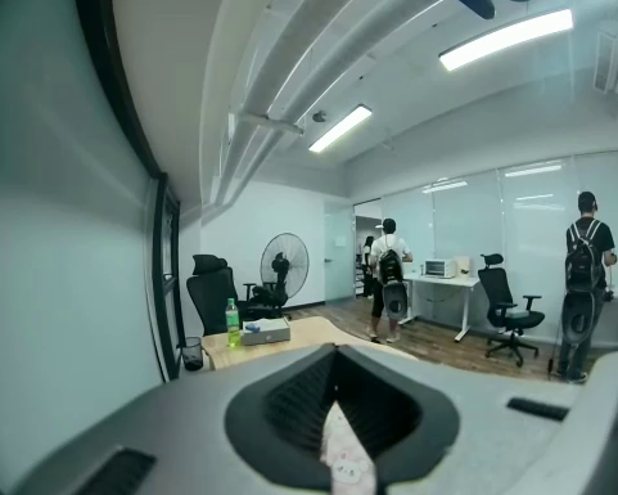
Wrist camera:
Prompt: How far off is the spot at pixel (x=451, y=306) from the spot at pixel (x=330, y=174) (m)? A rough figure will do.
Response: Roughly 3.44 m.

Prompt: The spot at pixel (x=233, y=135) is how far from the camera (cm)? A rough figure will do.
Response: 119 cm, roughly.

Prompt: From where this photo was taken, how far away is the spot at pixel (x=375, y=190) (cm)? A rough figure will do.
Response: 363 cm from the camera.

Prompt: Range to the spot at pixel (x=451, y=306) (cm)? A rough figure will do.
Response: Close to 232 cm.

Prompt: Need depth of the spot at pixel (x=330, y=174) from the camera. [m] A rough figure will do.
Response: The spot at pixel (x=330, y=174) sits about 4.05 m away.

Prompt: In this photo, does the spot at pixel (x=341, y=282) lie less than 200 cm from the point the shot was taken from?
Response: nope

